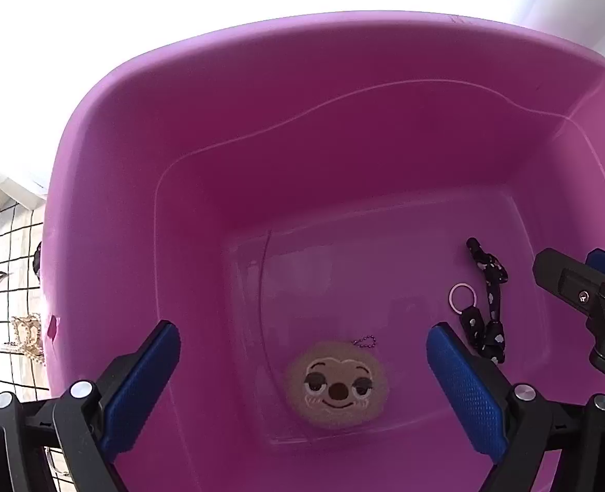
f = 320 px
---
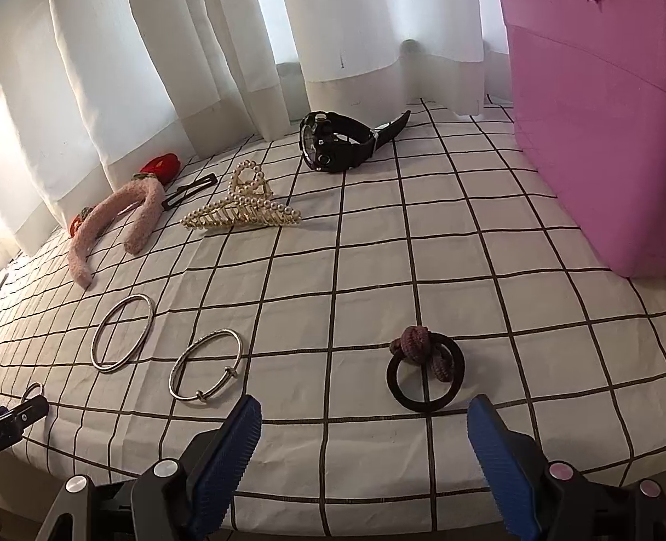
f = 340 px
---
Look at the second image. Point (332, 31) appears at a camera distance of 10.6 inches.
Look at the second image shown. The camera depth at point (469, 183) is 9.6 inches.
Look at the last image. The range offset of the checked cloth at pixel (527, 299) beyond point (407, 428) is 1.2 inches.
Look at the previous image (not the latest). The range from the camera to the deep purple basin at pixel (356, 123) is 6.7 inches.
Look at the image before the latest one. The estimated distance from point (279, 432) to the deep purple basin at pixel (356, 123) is 9.5 inches.
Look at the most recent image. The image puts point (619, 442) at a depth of 3.7 inches.
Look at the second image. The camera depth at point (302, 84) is 15.5 inches.
